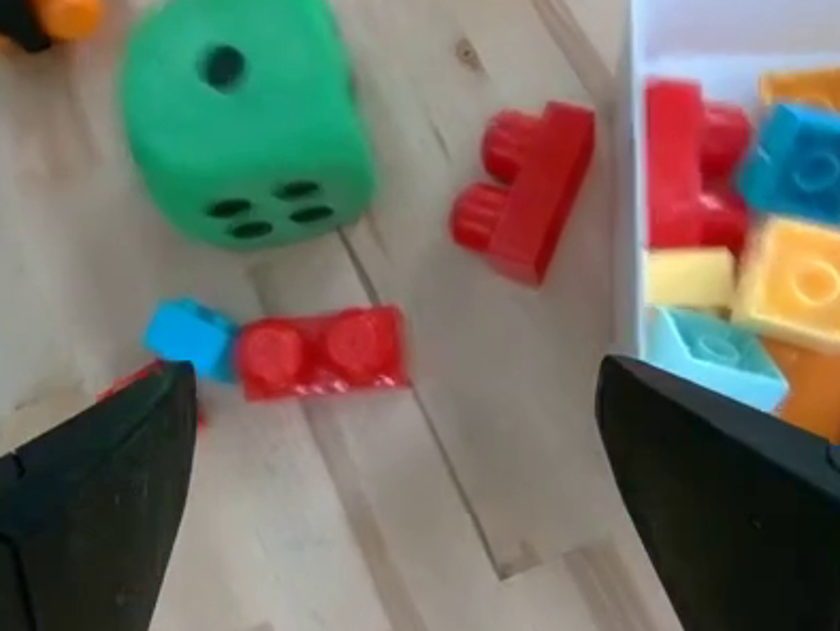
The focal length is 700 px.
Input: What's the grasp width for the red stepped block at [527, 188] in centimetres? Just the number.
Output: 3.7
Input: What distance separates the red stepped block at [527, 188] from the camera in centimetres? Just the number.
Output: 25.2
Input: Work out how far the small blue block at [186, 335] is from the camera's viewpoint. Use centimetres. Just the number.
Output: 26.6
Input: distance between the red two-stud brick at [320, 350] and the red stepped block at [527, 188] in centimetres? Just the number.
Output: 9.6
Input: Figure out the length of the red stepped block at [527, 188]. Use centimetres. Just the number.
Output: 6.5
